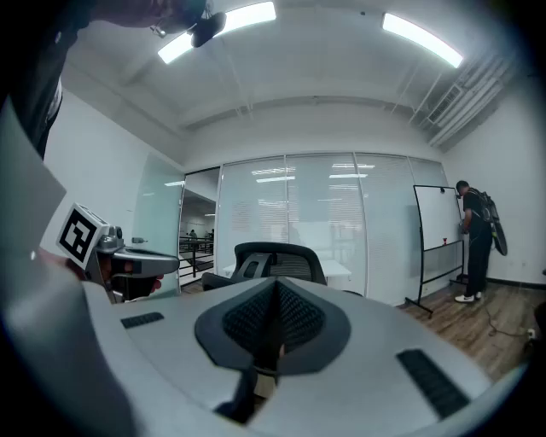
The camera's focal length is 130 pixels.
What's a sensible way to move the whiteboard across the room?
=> Hold its frame and move it slowly.
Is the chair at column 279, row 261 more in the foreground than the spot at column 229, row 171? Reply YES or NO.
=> YES
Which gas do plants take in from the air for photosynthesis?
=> Carbon dioxide
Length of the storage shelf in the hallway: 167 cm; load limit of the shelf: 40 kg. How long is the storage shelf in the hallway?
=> 167 cm
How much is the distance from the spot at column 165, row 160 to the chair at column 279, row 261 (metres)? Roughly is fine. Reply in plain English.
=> Straight line: 2.7 metres.
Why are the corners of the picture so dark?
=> The wide, round lens leaves them black.
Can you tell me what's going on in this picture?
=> A fisheye view over a gripper shows an office-like room with glass partitions, a black chair, and a person wearing a backpack beside a whiteboard.
